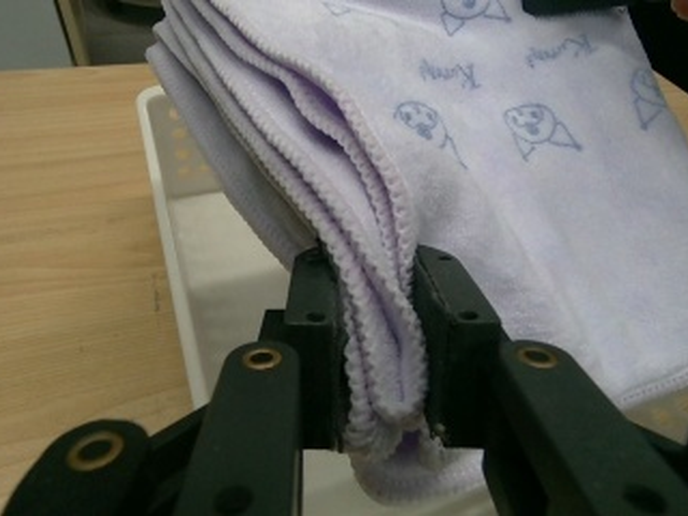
The surface at (686, 405) appears at a camera distance of twenty-one centimetres.
Of the surface at (261, 351) and the surface at (489, 31), the lower depth value goes to the surface at (261, 351).
The surface at (643, 248) is at a depth of sixteen centimetres.
The surface at (504, 63) and the surface at (373, 405) differ in depth, and the closer of them is the surface at (373, 405).
